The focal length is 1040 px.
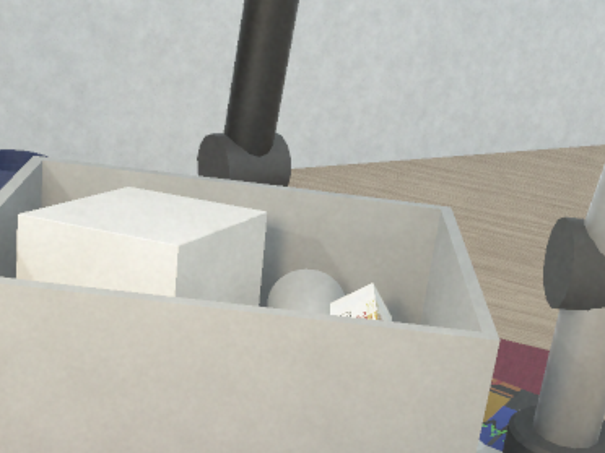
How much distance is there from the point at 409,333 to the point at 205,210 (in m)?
0.268

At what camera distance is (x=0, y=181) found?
1.140 meters

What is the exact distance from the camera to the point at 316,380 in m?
0.734

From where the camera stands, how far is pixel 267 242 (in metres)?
1.008

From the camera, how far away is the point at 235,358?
72.9 centimetres

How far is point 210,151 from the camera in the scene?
107.8 centimetres

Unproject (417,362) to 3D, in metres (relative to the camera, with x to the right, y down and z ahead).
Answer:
(0.081, 0.097, 0.728)

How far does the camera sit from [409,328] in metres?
0.722

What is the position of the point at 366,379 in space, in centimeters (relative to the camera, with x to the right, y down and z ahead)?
(4.6, 10.9, 73.3)

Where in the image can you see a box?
(147, 245)

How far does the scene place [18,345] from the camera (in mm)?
729

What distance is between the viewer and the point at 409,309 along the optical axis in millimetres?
1029
